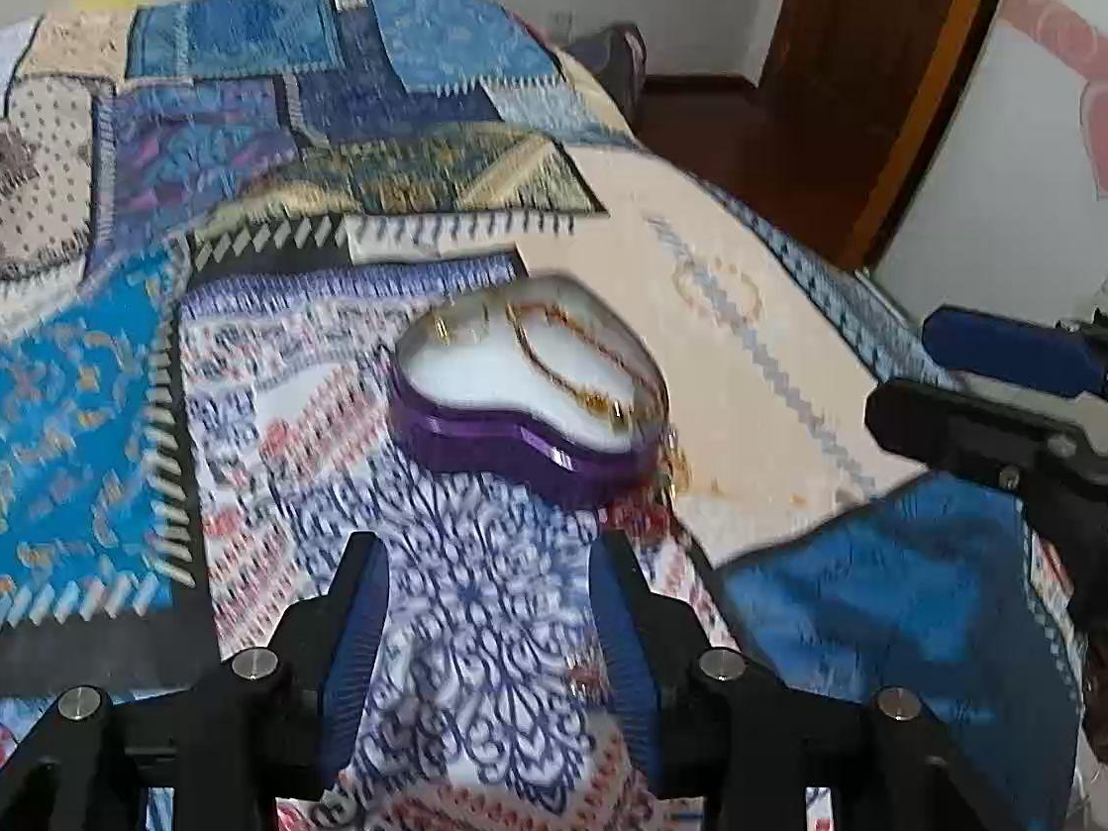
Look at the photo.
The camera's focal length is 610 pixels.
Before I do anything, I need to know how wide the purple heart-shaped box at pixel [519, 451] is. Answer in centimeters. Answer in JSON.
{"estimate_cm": 10.2}
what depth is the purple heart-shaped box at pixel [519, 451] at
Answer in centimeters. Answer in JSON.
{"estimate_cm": 20.6}
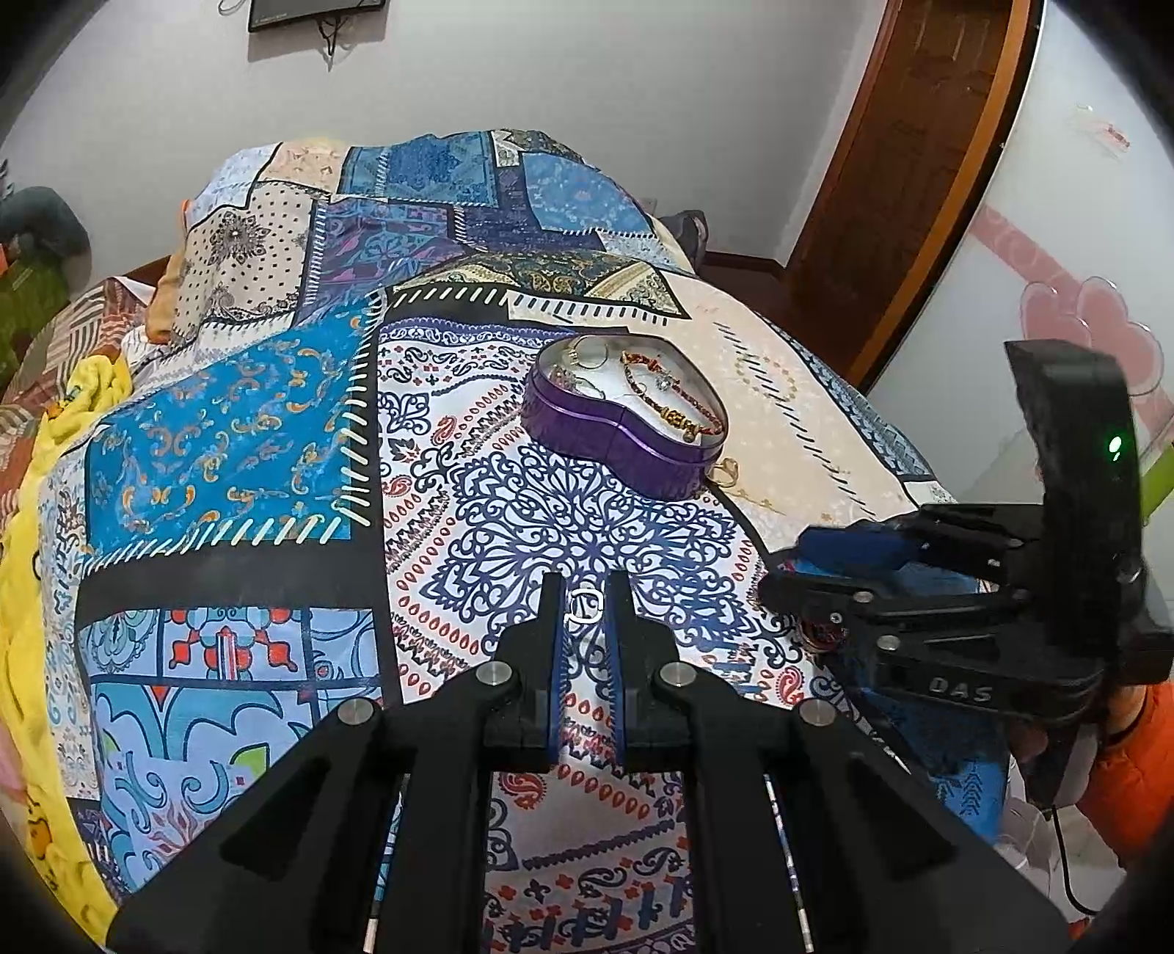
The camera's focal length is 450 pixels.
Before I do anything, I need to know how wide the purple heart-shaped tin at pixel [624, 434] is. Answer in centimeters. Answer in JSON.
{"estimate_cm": 9.7}
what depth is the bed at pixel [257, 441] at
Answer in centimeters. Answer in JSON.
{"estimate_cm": 19.3}
